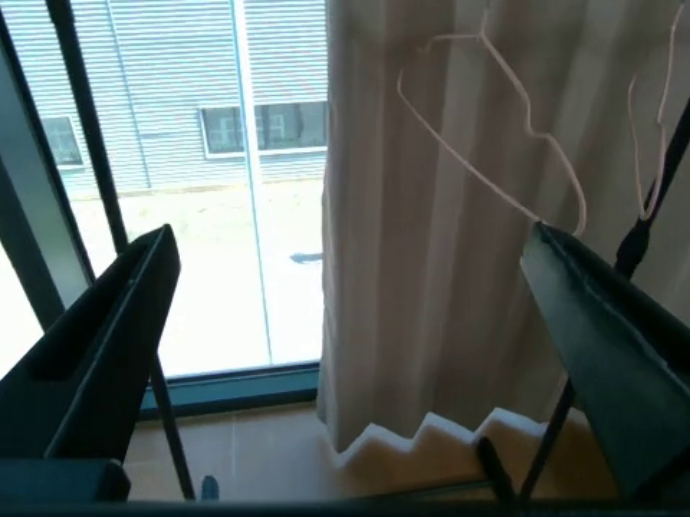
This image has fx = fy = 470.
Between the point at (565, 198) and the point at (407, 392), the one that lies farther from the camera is the point at (407, 392).
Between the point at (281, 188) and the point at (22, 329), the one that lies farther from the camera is the point at (22, 329).
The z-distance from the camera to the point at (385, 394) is 4 feet.
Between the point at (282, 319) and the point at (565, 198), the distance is 3 feet.
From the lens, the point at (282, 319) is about 5 feet away.
